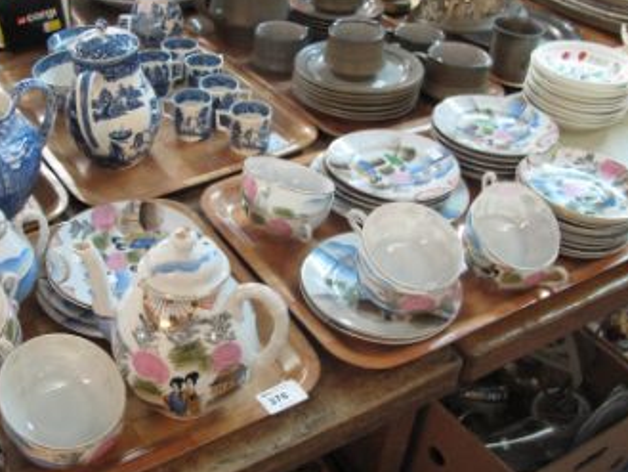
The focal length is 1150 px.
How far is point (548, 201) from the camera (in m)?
1.275
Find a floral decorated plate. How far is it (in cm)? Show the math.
Pixel: (352, 302)
Edge pixels: (302, 264), (430, 337)
Apparent size = √((430 - 302)² + (337 - 264)²) = 147 px
Physical size ≈ 15.2 cm
Depth = focal length × physical size / apparent size = 1150 × 15.2 / 147 = 118.9 cm
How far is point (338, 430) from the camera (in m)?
1.106
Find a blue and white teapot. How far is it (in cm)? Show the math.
Pixel: (111, 98)
Edge pixels: (100, 21), (121, 167)
Apparent size = √((121 - 100)² + (167 - 21)²) = 148 px
Physical size ≈ 16.6 cm
Depth = focal length × physical size / apparent size = 1150 × 16.6 / 148 = 129.0 cm
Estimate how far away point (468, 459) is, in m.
1.490
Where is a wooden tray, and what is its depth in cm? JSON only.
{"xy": [363, 352], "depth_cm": 114.5}
